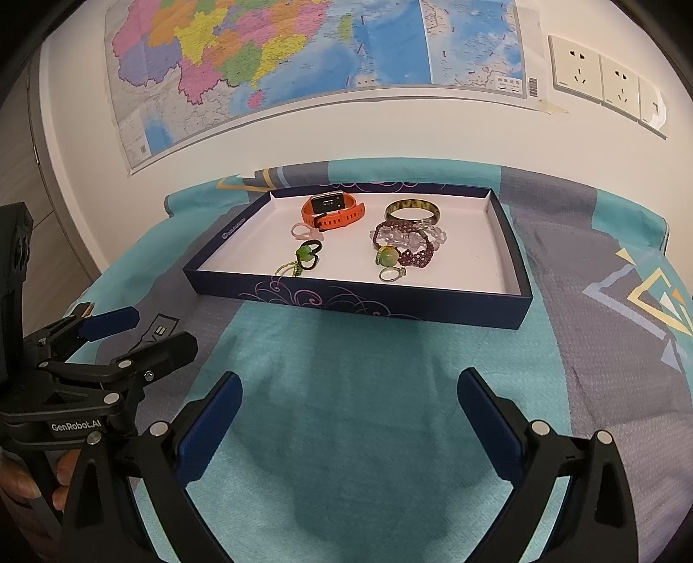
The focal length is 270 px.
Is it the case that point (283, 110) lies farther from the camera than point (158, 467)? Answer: yes
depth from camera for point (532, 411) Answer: 11.6 centimetres
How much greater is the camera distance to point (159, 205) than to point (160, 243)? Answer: 18.0 centimetres
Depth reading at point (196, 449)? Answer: 6.3 centimetres
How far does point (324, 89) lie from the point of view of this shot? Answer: 29.9 centimetres
